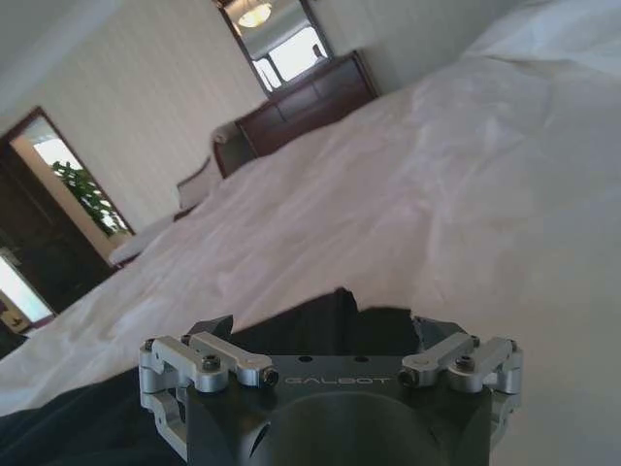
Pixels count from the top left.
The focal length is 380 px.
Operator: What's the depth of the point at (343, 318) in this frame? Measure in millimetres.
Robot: 290mm
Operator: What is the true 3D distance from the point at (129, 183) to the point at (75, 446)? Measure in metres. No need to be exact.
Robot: 4.37m
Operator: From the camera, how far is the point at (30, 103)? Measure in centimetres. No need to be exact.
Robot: 406cm
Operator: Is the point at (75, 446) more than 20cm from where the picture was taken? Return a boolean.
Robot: true
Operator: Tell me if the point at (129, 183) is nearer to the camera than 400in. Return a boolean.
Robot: true
